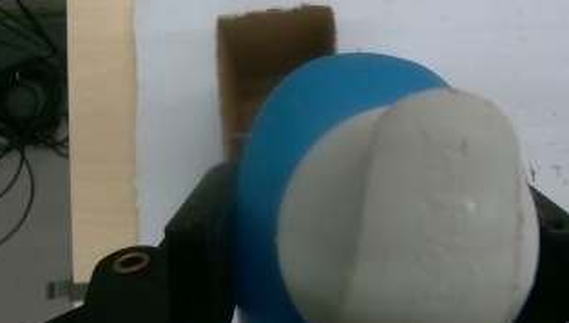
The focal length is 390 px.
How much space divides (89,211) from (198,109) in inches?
7.03

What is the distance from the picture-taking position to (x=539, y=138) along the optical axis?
470 mm

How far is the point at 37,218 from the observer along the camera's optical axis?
116.5 cm

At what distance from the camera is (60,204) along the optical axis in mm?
1167

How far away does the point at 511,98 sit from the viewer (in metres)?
0.476

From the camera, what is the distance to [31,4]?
3.911 ft

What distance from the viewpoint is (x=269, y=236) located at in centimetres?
7.5

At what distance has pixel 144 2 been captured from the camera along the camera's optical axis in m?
0.510

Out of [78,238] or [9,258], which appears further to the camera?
[9,258]

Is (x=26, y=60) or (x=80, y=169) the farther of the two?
(x=26, y=60)

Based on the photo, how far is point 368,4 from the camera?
49.6 centimetres

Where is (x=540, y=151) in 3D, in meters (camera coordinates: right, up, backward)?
(0.323, 0.013, -0.468)

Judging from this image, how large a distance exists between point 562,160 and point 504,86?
119mm

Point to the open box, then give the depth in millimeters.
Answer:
(274,58), 426 millimeters

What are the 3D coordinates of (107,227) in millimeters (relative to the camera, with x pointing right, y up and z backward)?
(-210, -79, -490)

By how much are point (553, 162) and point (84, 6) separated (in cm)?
62.7

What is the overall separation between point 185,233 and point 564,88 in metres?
0.564

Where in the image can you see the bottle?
(359, 242)

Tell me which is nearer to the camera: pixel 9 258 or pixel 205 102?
pixel 205 102
